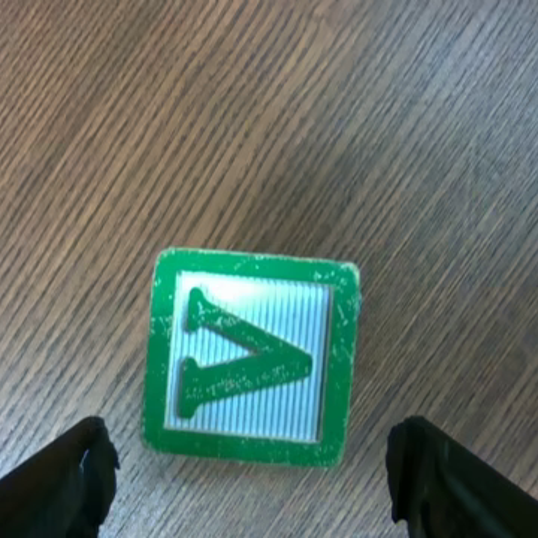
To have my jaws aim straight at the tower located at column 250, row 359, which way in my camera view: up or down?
Up.
